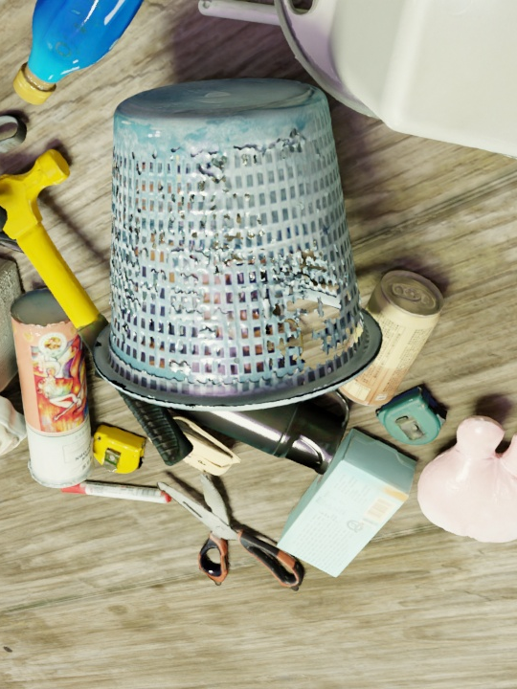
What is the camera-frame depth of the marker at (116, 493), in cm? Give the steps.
Opposite edges: (62, 488), (171, 500)
True size across the line of sight ≈ 13.1 cm
Apparent size = √((171 − 62)² + (500 − 488)²) = 110 px
Focal length ≈ 880 px
Depth = focal length × true size ÷ apparent size = 880 × 13.1 ÷ 110 = 104.8 cm
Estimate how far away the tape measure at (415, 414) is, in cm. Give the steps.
Opposite edges: (391, 436), (439, 401)
True size across the line of sight ≈ 5.5 cm
Apparent size = √((439 − 391)² + (436 − 401)²) = 59 px
Depth = focal length × true size ÷ apparent size = 880 × 5.5 ÷ 59 = 82.0 cm
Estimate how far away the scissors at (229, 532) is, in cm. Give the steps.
Opposite edges: (159, 483), (301, 584)
True size across the line of sight ≈ 20.4 cm
Apparent size = √((301 − 159)² + (584 − 483)²) = 174 px
Depth = focal length × true size ÷ apparent size = 880 × 20.4 ÷ 174 = 103.2 cm
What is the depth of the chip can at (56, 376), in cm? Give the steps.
Opposite edges: (42, 288), (65, 488)
True size across the line of sight ≈ 21.0 cm
Apparent size = √((65 − 42)² + (488 − 288)²) = 201 px
Depth = focal length × true size ÷ apparent size = 880 × 21.0 ÷ 201 = 91.9 cm
